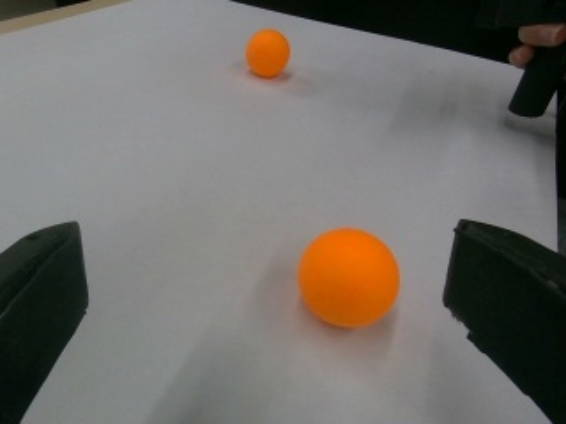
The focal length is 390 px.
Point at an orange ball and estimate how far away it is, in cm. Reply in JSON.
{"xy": [349, 278], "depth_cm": 14.4}
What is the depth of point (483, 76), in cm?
38.3
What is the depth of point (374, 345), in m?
0.161
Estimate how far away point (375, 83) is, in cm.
35.6
